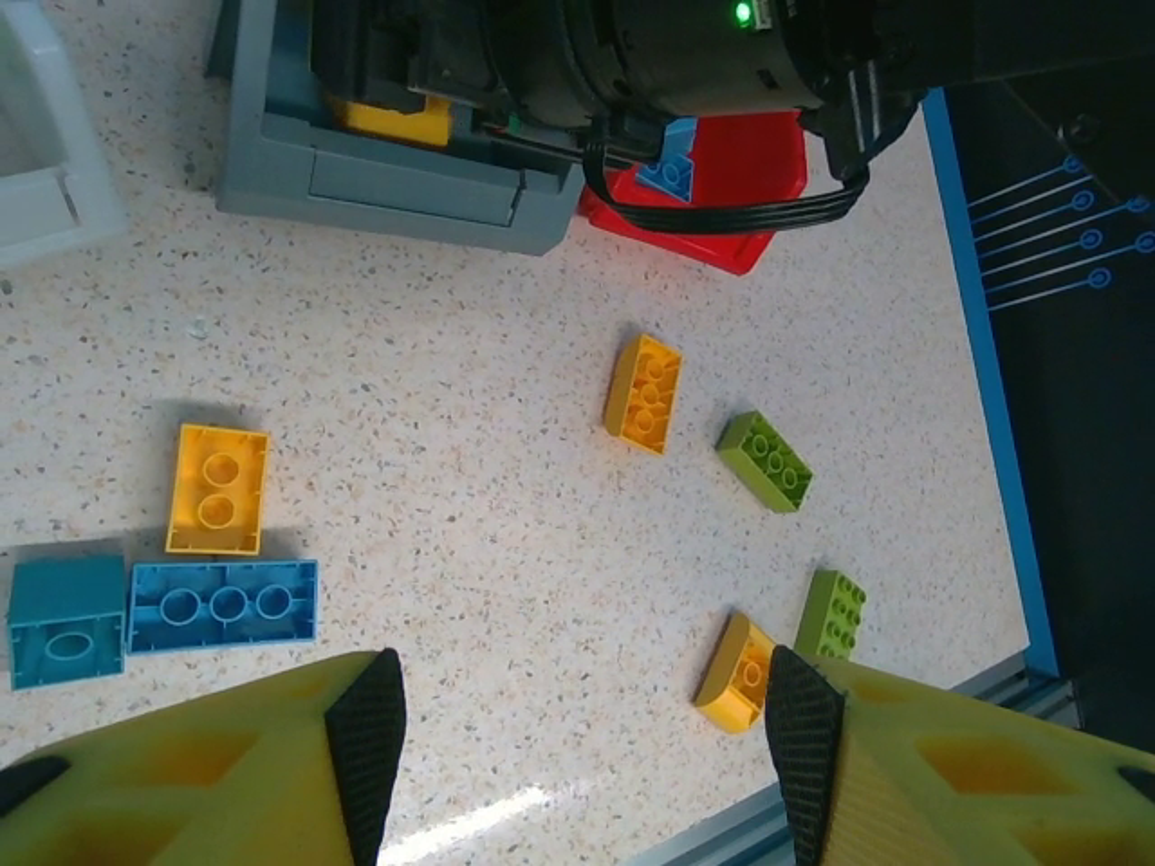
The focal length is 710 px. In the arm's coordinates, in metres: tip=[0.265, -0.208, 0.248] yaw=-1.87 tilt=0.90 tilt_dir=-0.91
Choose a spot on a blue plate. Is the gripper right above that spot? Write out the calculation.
Blue plate: at (224, 605)
Where the gripper would land: (255, 624)
Offset right in the picture ≈ -0.012 m
Offset up in the picture ≈ 0.007 m
Picture right, in the arm's axes = (cos(yaw), sin(yaw)) = (cos(-1.87), sin(-1.87)) = (-0.295, -0.956)
Picture up, in the arm's axes = (-sin(yaw), cos(yaw)) = (0.956, -0.295)
Move = offset right × picture right + offset up × picture up = -0.012 × (-0.295, -0.956) + 0.007 × (0.956, -0.295) = (0.010, 0.009) m
Target = tip + move = (0.265, -0.208) + (0.010, 0.009) = (0.275, -0.199) m
Distance to move = √(0.010² + 0.009²) = 0.013 m
Lined up (within 0.02 m)? 0.013 < 0.02, so yes
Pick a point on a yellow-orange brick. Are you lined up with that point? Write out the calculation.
Yellow-orange brick: at (219, 488)
Where the gripper would land: (255, 624)
Offset right in the picture ≈ -0.019 m
Offset up in the picture ≈ 0.051 m
Picture right, in the arm's axes = (cos(yaw), sin(yaw)) = (cos(-1.87), sin(-1.87)) = (-0.295, -0.956)
Picture up, in the arm's axes = (-sin(yaw), cos(yaw)) = (0.956, -0.295)
Move = offset right × picture right + offset up × picture up = -0.019 × (-0.295, -0.956) + 0.051 × (0.956, -0.295) = (0.054, 0.003) m
Target = tip + move = (0.265, -0.208) + (0.054, 0.003) = (0.319, -0.205) m
Distance to move = √(0.054² + 0.003²) = 0.054 m
Lined up (within 0.02 m)? 0.054 ≥ 0.02, so no
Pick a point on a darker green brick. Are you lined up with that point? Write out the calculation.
Darker green brick: at (766, 460)
Where the gripper would land: (255, 624)
Offset right in the picture ≈ 0.287 m
Offset up in the picture ≈ 0.096 m
Picture right, in the arm's axes = (cos(yaw), sin(yaw)) = (cos(-1.87), sin(-1.87)) = (-0.295, -0.956)
Picture up, in the arm's axes = (-sin(yaw), cos(yaw)) = (0.956, -0.295)
Move = offset right × picture right + offset up × picture up = 0.287 × (-0.295, -0.956) + 0.096 × (0.956, -0.295) = (0.007, -0.303) m
Target = tip + move = (0.265, -0.208) + (0.007, -0.303) = (0.272, -0.511) m
Distance to move = √(0.007² + (-0.303)²) = 0.303 m
Lined up (within 0.02 m)? 0.303 ≥ 0.02, so no
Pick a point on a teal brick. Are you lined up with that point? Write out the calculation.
Teal brick: at (67, 623)
Where the gripper would land: (255, 624)
Offset right in the picture ≈ -0.060 m
Offset up in the picture ≈ 0.001 m
Picture right, in the arm's axes = (cos(yaw), sin(yaw)) = (cos(-1.87), sin(-1.87)) = (-0.295, -0.956)
Picture up, in the arm's axes = (-sin(yaw), cos(yaw)) = (0.956, -0.295)
Move = offset right × picture right + offset up × picture up = -0.060 × (-0.295, -0.956) + 0.001 × (0.956, -0.295) = (0.019, 0.057) m
Target = tip + move = (0.265, -0.208) + (0.019, 0.057) = (0.284, -0.151) m
Distance to move = √(0.019² + 0.057²) = 0.060 m
Lined up (within 0.02 m)? 0.060 ≥ 0.02, so no
